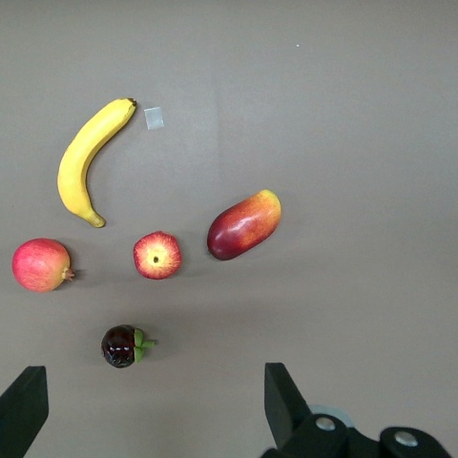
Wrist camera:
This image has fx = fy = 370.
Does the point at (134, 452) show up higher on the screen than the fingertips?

No.

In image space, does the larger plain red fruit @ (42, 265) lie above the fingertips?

Yes.

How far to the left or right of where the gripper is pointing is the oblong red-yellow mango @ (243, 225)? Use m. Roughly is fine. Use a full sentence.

Measured left/right from the fingertips, the oblong red-yellow mango @ (243, 225) sits 0.09 m to the right.

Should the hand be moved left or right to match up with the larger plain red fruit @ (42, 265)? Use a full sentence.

With the gripper as reference, the larger plain red fruit @ (42, 265) sits to the left.

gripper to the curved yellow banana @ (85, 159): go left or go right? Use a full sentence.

Relative to my fingers, the curved yellow banana @ (85, 159) is on my left.

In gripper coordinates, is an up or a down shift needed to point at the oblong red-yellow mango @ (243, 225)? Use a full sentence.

For pointing at the oblong red-yellow mango @ (243, 225), the required vertical shift in gripper coordinates is up.

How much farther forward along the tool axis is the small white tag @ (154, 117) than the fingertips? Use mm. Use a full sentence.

The fingertips would draw even with the small white tag @ (154, 117) after a forward move of 392 mm.

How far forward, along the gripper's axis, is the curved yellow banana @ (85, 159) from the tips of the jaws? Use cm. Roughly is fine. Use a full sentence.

The remaining forward travel before the fingers are even with the curved yellow banana @ (85, 159) is 37 cm.

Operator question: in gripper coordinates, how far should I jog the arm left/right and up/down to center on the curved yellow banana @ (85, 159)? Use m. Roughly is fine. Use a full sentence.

The in-plane displacement from the gripper axis to the curved yellow banana @ (85, 159) amounts to 0.13 m to the left and 0.13 m up.

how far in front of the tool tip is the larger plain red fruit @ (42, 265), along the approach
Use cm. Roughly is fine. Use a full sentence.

In the gripper's forward direction, the gap from the tips to the larger plain red fruit @ (42, 265) measures 34 cm.

